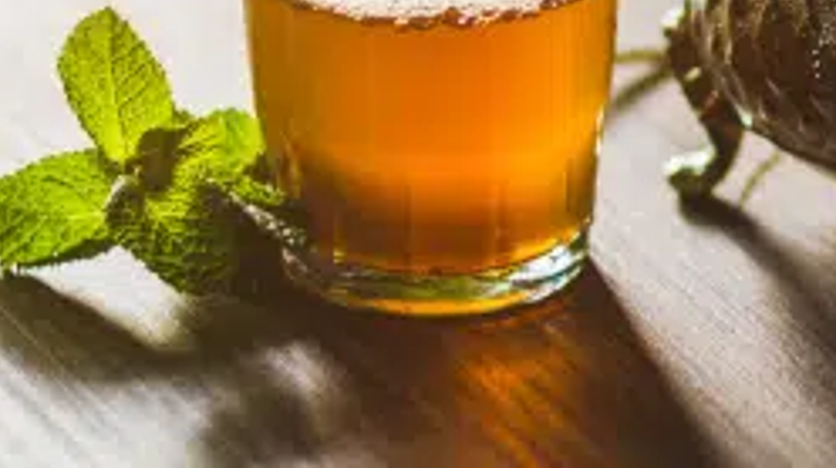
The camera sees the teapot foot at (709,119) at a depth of 79.8cm.
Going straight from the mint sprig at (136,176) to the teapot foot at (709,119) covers 10.5cm.
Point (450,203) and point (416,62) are 2.9cm apart.
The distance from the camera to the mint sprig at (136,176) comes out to 76.7cm.
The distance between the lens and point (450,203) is 75.1cm.
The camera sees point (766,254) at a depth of 78.3cm.
